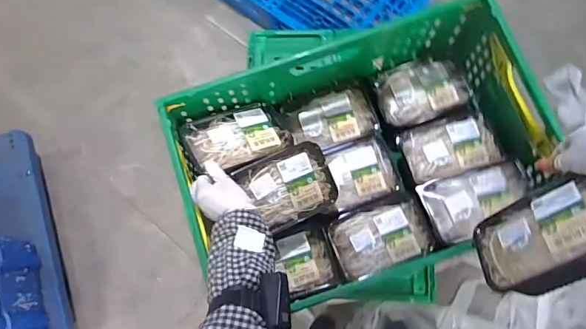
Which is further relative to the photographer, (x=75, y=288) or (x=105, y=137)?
(x=105, y=137)

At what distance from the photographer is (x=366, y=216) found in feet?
2.585

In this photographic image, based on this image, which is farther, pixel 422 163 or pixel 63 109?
pixel 63 109

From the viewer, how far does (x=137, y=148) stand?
5.762ft

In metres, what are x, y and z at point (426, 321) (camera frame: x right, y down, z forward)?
(0.515, 0.606, 1.567)

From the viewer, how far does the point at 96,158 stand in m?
1.756

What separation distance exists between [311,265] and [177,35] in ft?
5.162

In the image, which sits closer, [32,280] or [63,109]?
[32,280]

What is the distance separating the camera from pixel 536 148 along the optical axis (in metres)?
0.725

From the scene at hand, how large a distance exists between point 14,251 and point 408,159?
1327mm

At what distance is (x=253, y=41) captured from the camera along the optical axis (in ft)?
3.324

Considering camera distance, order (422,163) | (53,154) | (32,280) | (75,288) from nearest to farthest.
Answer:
(422,163)
(32,280)
(75,288)
(53,154)

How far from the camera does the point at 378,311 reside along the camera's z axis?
159.7 centimetres

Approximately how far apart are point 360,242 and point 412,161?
19.8cm

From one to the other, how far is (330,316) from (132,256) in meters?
0.812

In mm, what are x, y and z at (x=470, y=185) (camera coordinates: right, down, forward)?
(333, 40, 779)

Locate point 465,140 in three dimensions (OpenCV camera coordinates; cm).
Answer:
(34.6, -4.7, 83.3)

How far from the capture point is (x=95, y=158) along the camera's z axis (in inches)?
69.26

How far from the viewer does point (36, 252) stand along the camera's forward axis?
4.770ft

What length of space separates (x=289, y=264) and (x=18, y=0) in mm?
2205

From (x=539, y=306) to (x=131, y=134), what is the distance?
1.788m

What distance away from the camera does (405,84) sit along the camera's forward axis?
33.91 inches

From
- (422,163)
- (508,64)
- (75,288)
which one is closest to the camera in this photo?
(508,64)
